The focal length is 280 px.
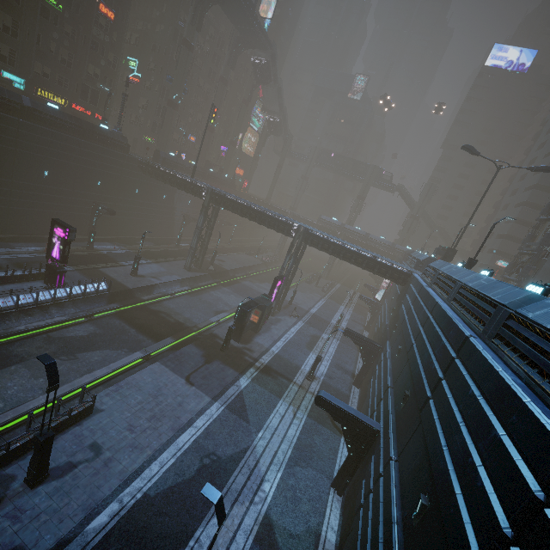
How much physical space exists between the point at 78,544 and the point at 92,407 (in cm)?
589

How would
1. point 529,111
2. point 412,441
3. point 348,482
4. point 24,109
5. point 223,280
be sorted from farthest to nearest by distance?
point 529,111 → point 223,280 → point 24,109 → point 348,482 → point 412,441

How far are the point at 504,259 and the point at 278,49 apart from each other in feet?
246

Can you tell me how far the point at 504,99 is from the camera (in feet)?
231

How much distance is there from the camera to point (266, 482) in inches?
580

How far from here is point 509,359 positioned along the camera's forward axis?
25.6 ft

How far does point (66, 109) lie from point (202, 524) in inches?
2013

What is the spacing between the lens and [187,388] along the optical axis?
18.8 meters

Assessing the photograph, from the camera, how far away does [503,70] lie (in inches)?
2749

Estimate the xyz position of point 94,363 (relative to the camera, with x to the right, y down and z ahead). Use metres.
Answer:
(-12.67, 6.23, 19.27)

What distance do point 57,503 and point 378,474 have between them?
42.9 feet

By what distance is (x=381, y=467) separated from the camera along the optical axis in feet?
39.5

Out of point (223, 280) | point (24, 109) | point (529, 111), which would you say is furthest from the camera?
point (529, 111)

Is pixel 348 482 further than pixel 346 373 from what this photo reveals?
No

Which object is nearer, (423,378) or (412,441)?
(412,441)

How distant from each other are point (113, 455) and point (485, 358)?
1608cm

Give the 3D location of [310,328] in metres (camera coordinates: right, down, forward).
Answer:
(4.69, 7.07, 36.19)

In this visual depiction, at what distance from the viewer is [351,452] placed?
15.2 m

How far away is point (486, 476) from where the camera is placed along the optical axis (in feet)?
19.8

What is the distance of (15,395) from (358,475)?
19139 millimetres

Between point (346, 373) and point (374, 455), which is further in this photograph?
point (346, 373)

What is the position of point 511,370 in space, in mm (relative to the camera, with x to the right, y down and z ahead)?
(6420, 2598, 7457)

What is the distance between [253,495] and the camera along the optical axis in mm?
13836
